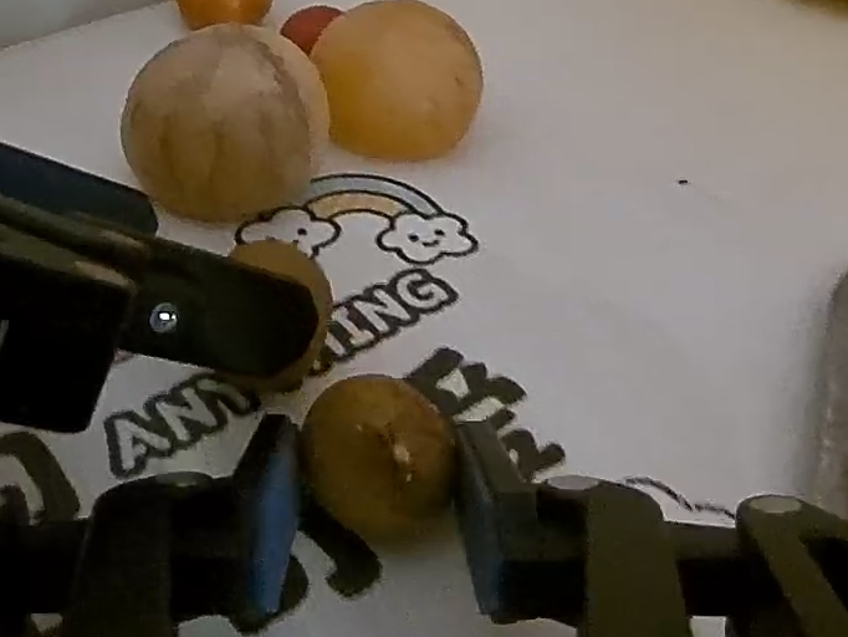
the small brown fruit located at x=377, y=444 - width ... 1in
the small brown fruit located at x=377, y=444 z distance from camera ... 5in
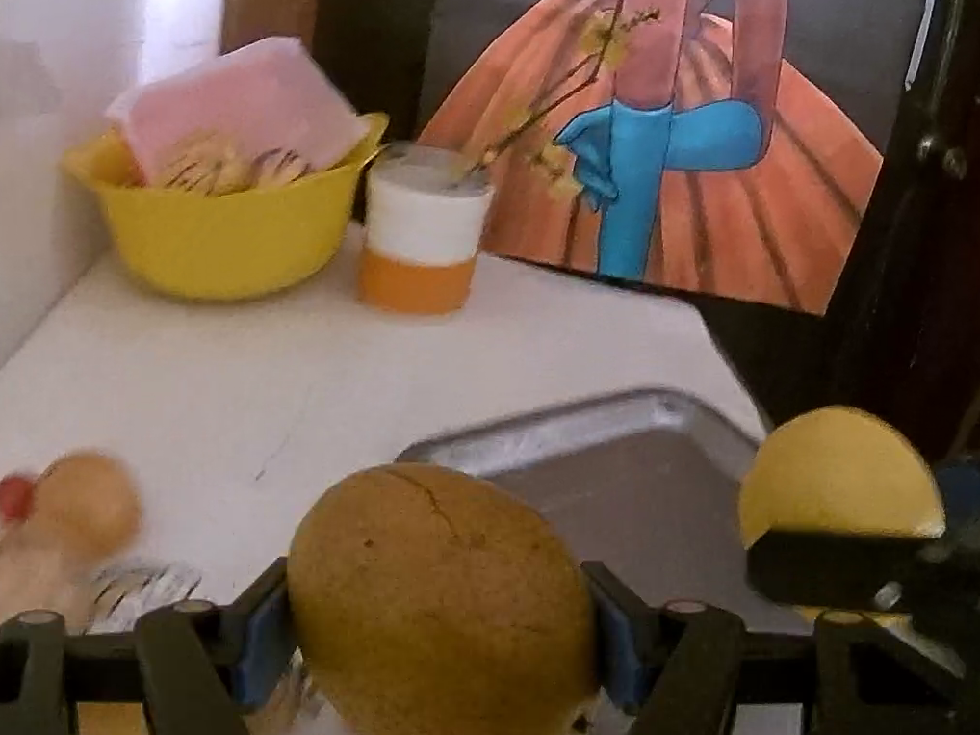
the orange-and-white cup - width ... 3in
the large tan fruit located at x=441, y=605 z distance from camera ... 4in
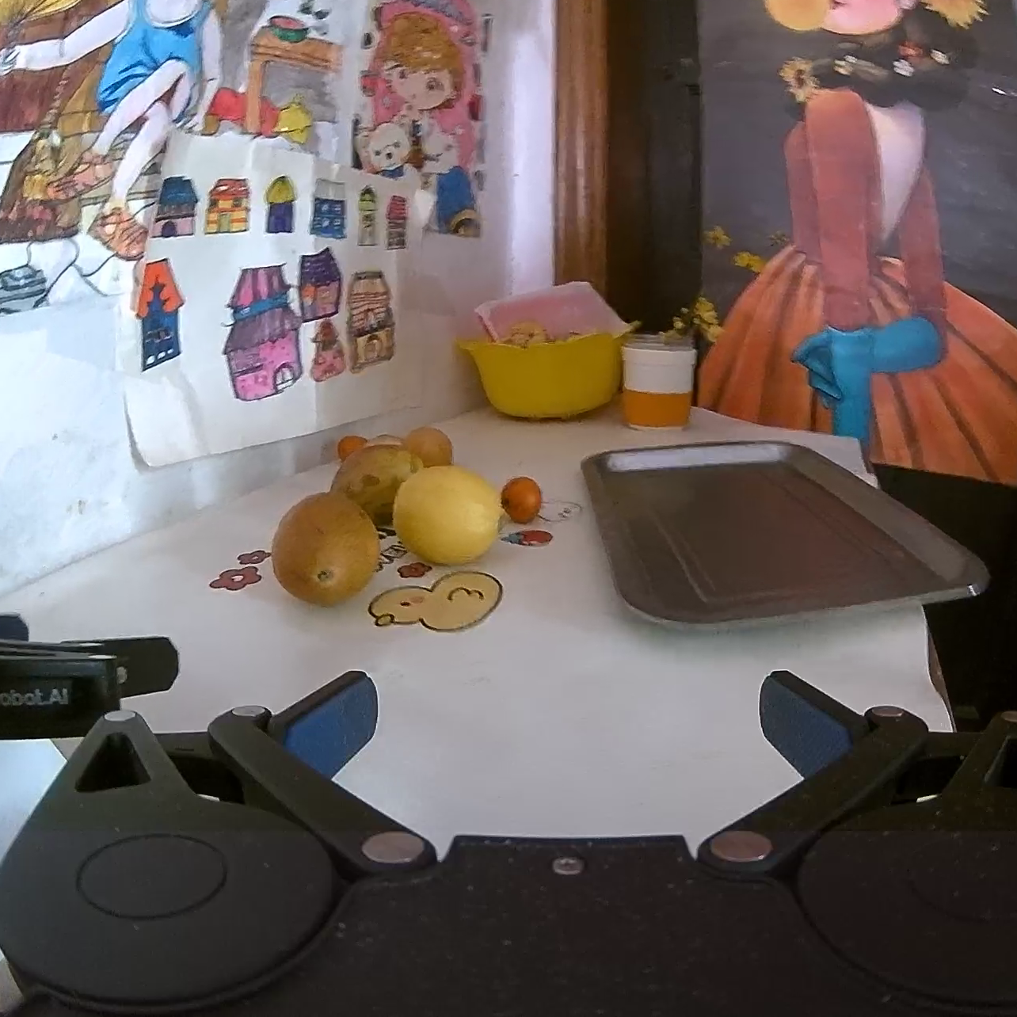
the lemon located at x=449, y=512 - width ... 2in
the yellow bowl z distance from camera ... 26in
